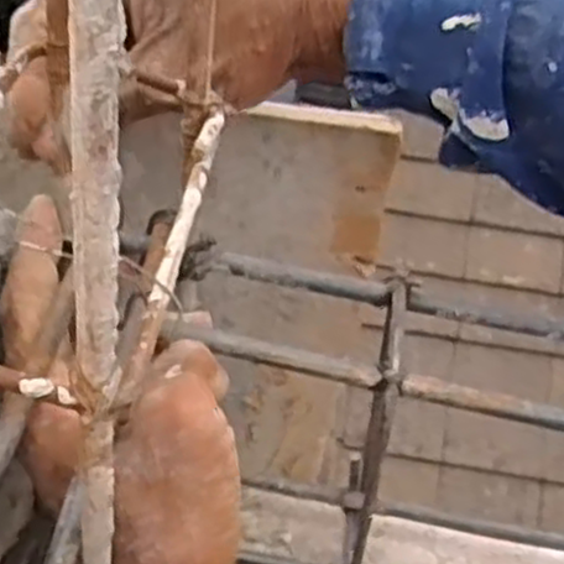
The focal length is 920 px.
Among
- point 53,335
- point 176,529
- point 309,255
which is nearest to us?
point 176,529

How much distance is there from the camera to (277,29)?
341 mm

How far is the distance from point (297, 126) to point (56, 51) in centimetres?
14.7

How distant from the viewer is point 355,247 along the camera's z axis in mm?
456

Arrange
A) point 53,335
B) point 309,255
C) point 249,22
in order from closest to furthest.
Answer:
1. point 53,335
2. point 249,22
3. point 309,255

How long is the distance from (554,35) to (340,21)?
0.235 feet

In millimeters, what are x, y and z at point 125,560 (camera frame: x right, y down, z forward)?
(-48, 85, 270)

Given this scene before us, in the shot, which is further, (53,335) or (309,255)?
(309,255)

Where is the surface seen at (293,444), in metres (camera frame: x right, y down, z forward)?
(0.007, 0.098, 0.546)

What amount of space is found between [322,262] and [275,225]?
0.030m

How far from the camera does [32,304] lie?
31.0 centimetres

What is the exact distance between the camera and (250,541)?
44.3cm

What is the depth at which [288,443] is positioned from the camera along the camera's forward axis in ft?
1.790

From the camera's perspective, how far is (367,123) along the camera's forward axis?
42.4 centimetres

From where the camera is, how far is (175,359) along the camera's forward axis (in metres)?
0.299

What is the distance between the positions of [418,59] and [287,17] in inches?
1.90

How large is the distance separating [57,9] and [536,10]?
156mm

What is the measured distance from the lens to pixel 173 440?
10.68 inches

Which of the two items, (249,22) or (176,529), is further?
(249,22)

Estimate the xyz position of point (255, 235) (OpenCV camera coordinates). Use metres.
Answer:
(-0.014, -0.022, 0.454)

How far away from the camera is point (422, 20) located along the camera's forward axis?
0.334 meters

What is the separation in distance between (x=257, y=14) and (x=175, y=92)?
0.157ft
